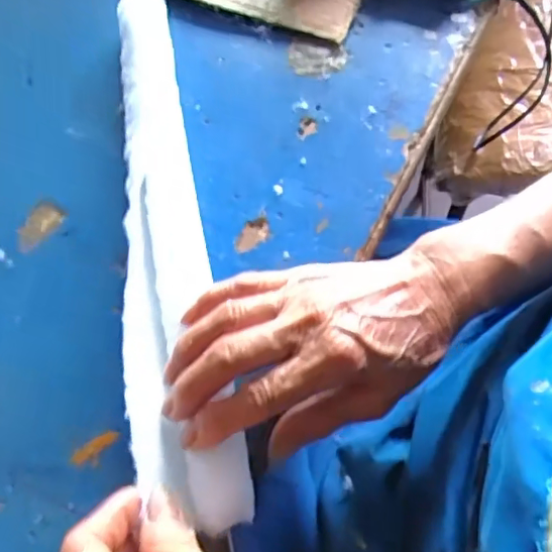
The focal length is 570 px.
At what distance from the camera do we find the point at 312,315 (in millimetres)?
251

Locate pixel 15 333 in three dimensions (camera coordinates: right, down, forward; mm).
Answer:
(-134, 31, 318)

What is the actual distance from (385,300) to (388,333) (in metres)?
0.018

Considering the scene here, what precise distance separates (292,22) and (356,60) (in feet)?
0.178

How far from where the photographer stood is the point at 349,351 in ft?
0.793

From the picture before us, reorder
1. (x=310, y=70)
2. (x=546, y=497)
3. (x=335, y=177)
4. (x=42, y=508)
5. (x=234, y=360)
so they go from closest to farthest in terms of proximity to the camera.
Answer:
(x=546, y=497)
(x=234, y=360)
(x=42, y=508)
(x=335, y=177)
(x=310, y=70)

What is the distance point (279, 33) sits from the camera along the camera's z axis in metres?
0.400

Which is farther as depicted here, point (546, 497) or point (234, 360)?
point (234, 360)

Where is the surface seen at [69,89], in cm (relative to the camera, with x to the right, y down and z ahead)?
(-13.2, -12.1, 39.6)

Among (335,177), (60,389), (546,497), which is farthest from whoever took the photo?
(335,177)

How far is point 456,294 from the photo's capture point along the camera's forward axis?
0.890 feet

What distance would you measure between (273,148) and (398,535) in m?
0.237

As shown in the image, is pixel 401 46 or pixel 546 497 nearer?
pixel 546 497

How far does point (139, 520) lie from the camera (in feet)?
0.786

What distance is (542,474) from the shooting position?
0.173 metres

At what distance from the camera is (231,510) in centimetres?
25.2

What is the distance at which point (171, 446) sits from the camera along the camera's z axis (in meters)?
0.266

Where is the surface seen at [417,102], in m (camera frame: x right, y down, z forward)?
(0.094, -0.115, 0.369)

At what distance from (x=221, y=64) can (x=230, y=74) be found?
0.013 meters

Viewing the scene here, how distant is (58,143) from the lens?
0.374 m

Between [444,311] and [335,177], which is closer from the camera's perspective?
[444,311]

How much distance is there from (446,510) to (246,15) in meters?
0.345

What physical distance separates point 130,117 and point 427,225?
0.939 feet
